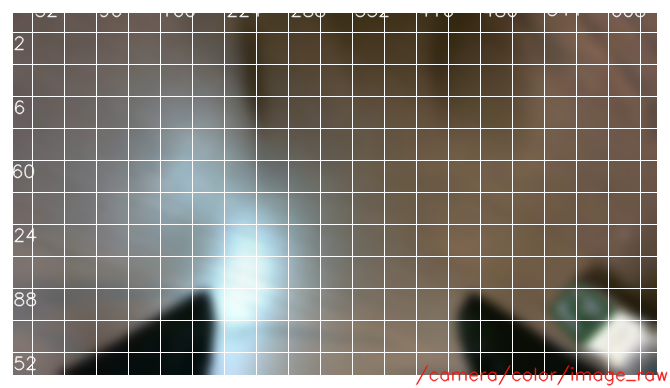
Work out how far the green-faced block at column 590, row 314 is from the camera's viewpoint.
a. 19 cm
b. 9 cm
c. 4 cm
a
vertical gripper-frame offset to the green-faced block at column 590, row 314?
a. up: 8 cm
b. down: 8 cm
b
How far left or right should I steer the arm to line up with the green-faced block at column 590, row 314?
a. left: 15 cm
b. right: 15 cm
b
